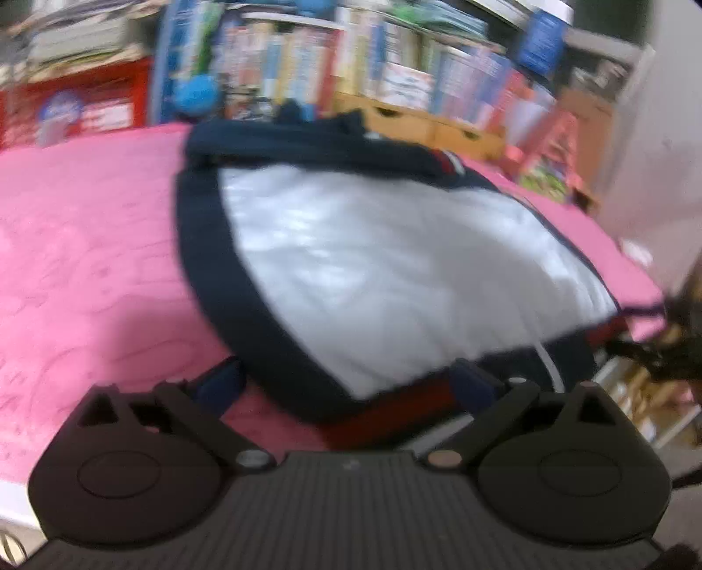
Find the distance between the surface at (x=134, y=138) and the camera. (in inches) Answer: 16 in
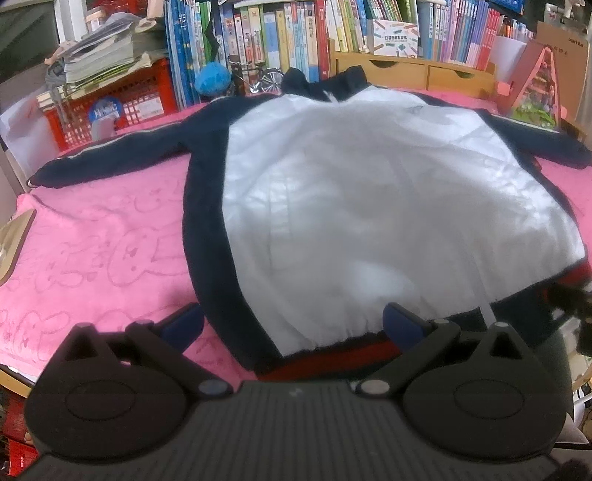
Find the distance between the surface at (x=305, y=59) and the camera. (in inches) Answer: 21 in
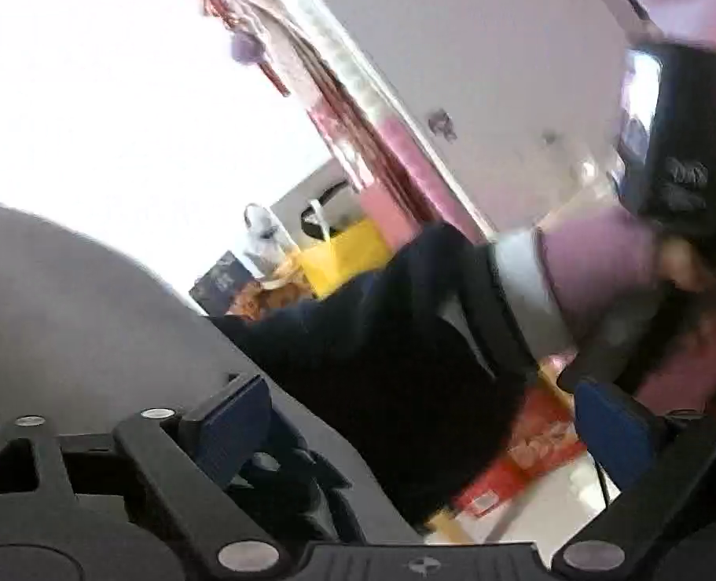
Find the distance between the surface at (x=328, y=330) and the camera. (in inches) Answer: 13 in
